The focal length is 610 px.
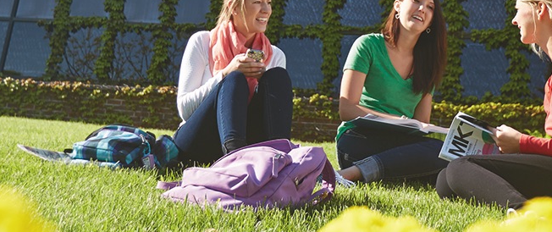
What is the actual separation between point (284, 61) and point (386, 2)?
7.85 m

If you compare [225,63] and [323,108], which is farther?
[323,108]

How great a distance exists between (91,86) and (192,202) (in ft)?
30.4

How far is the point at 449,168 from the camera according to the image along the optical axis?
122 inches

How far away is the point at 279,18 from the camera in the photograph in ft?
37.3

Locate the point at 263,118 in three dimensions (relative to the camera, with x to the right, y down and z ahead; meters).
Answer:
(-0.08, 0.02, 3.28)

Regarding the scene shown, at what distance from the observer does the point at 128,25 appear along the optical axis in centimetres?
1155

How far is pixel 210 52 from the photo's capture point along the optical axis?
366 cm

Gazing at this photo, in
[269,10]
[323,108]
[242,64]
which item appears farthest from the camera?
[323,108]

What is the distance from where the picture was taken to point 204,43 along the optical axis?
12.0 feet

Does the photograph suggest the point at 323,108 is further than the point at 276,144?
Yes

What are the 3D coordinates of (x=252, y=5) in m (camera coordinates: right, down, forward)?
(-0.15, -0.67, 3.68)

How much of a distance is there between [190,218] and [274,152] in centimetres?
53

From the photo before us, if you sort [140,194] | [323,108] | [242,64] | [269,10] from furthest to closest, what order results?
[323,108] > [269,10] > [242,64] > [140,194]

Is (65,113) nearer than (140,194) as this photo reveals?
No

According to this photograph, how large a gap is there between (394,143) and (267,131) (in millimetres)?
947

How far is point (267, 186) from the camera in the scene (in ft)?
7.42

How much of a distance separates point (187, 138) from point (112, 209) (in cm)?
138

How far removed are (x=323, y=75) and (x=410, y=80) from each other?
6.95 meters

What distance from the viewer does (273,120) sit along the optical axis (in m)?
3.26

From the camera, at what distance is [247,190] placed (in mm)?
2212

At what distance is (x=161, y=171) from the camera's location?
3.13 meters

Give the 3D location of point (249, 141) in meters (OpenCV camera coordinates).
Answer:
(-0.15, 0.14, 3.29)
